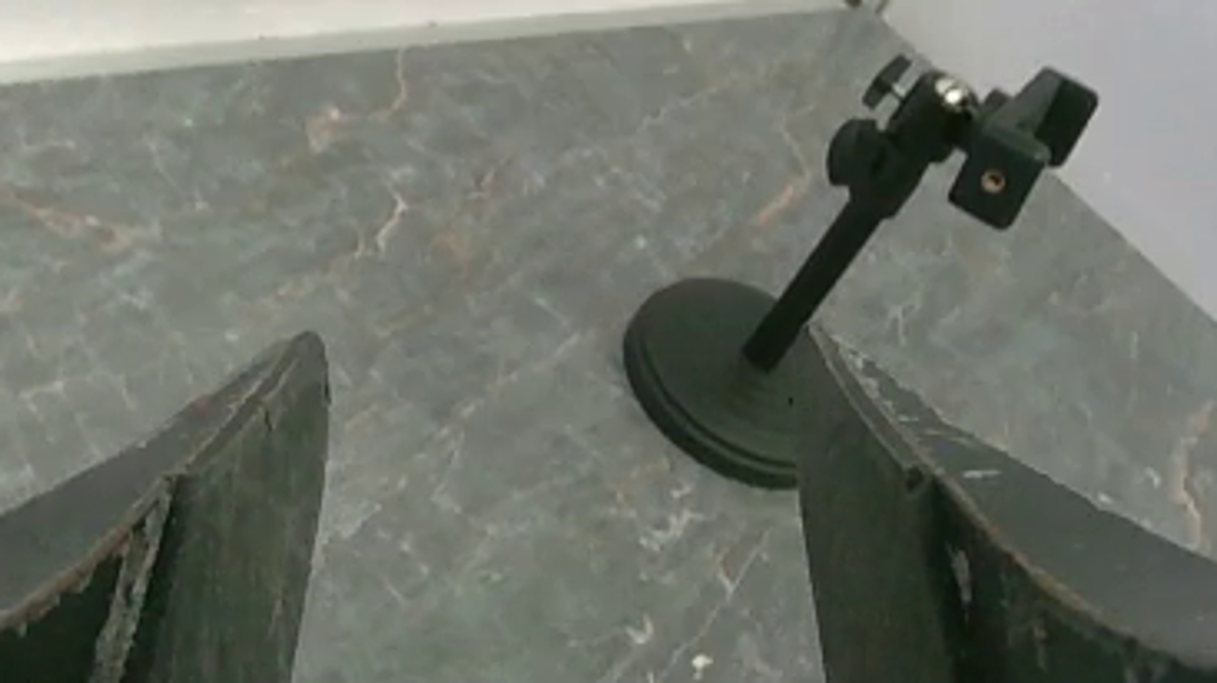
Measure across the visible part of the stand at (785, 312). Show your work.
Physical size ≈ 18.4 cm
Endpoints: (678, 441), (970, 93)
Apparent size = √((970 − 678)² + (441 − 93)²) = 454 px
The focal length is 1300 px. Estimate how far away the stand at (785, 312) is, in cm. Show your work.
Depth = focal length × physical size ÷ apparent size = 1300 × 18.4 ÷ 454 = 52.7 cm
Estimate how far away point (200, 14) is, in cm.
63.8
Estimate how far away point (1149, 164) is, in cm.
86.7
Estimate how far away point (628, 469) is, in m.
0.53
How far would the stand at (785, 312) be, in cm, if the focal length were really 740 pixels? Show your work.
Depth = focal length × physical size ÷ apparent size = 740 × 18.4 ÷ 454 = 30.0 cm
